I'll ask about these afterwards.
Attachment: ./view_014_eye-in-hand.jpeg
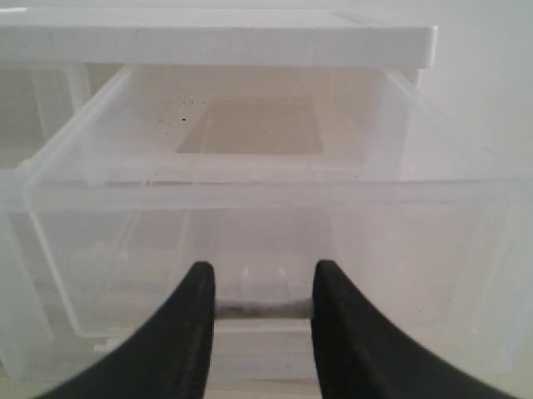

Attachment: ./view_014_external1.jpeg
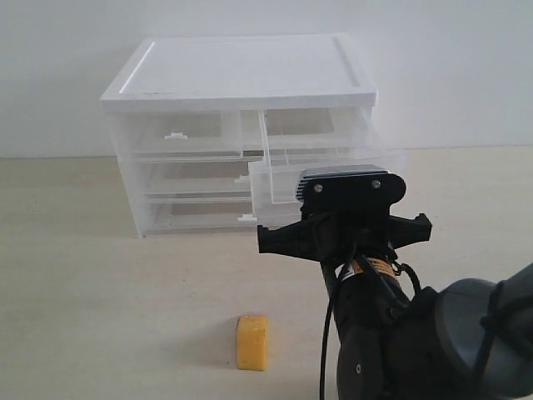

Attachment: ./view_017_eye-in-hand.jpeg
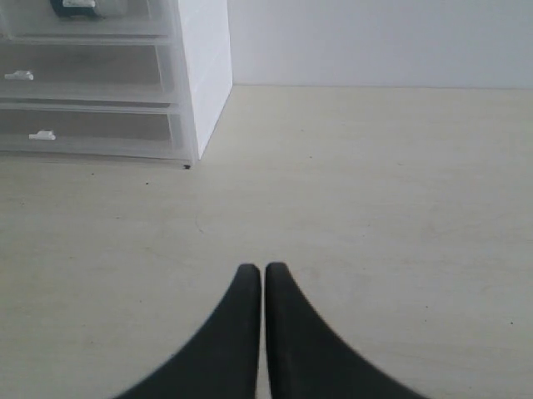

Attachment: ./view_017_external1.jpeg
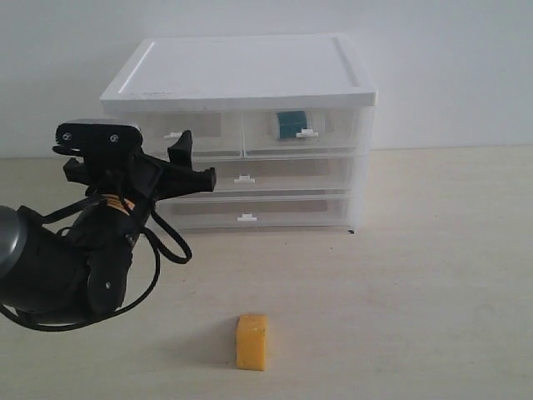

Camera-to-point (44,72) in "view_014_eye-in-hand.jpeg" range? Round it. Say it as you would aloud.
eight inches
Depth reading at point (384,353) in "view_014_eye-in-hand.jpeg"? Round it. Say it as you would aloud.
three inches
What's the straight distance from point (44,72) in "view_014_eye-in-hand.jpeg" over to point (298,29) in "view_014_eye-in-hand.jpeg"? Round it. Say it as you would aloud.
five inches
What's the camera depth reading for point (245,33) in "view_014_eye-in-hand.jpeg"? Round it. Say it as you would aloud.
eight inches
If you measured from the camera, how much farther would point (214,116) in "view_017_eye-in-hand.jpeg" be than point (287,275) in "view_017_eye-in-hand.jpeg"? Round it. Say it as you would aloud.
eighteen inches
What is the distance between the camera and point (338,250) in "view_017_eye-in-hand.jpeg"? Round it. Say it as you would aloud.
fifteen inches
